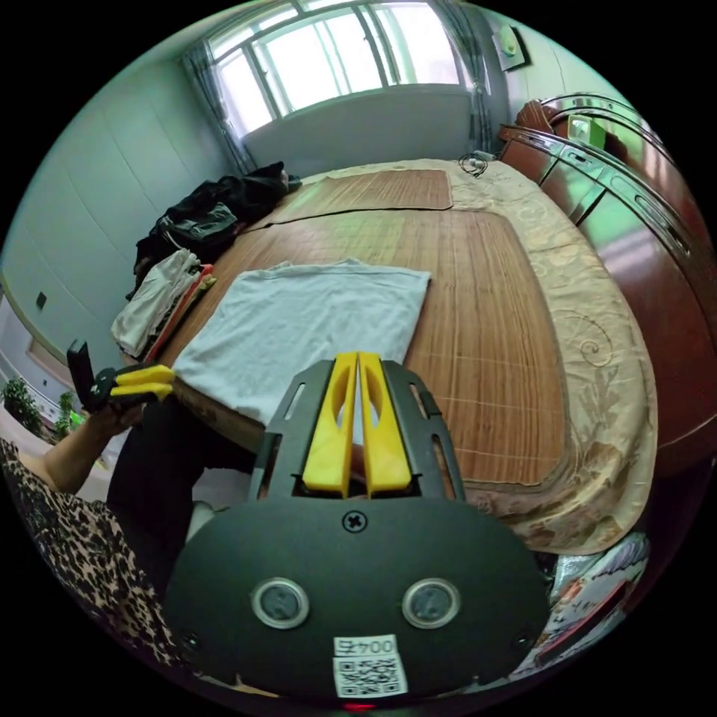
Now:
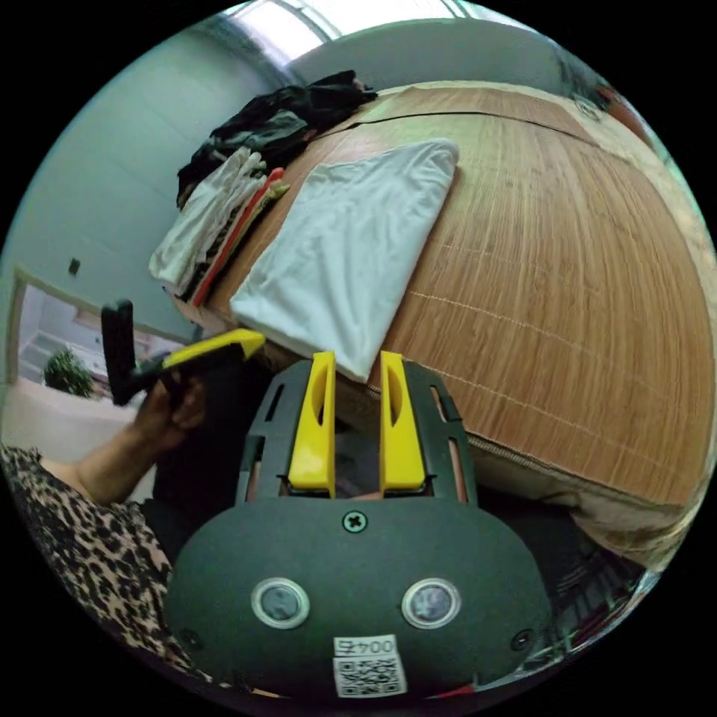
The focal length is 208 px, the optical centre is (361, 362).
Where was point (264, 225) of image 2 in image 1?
[196, 311]
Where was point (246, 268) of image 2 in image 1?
[182, 343]
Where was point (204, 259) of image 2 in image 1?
[154, 332]
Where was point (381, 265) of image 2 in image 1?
[246, 347]
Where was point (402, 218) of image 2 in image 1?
[263, 317]
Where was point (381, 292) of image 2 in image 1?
[243, 362]
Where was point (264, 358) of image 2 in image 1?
[189, 404]
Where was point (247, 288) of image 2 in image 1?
[181, 358]
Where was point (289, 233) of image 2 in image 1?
[208, 322]
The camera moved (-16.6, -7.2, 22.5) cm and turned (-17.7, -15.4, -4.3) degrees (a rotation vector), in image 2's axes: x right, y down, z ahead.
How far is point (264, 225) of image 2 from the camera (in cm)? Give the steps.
Match in image 1: (196, 311)
Lens distortion: too large to triangulate
Depth by eye ≈ 47.2 cm
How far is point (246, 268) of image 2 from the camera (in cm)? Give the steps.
Match in image 1: (182, 343)
Lens distortion: too large to triangulate
Depth by eye ≈ 43.0 cm
